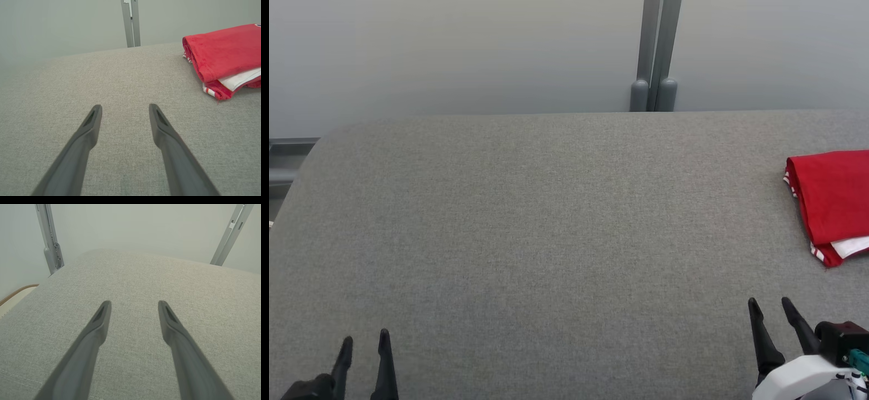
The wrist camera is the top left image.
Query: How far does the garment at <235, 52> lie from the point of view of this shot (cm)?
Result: 23.0 centimetres
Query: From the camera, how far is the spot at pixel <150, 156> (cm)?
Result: 17.3 centimetres
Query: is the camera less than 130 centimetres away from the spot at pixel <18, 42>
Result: Yep
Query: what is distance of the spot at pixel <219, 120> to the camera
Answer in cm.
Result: 19.7 centimetres
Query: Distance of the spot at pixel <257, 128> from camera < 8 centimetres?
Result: Nope
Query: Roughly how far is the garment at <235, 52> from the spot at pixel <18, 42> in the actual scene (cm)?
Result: 102.4 centimetres
